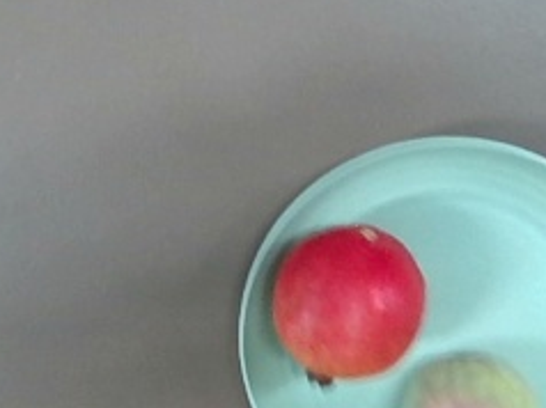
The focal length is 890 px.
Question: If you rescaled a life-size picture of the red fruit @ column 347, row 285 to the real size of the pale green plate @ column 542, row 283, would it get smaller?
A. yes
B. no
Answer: B. no

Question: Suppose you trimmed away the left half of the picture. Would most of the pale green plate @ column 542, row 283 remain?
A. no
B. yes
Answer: B. yes

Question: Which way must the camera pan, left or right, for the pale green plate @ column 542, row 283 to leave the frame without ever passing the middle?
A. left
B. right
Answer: A. left

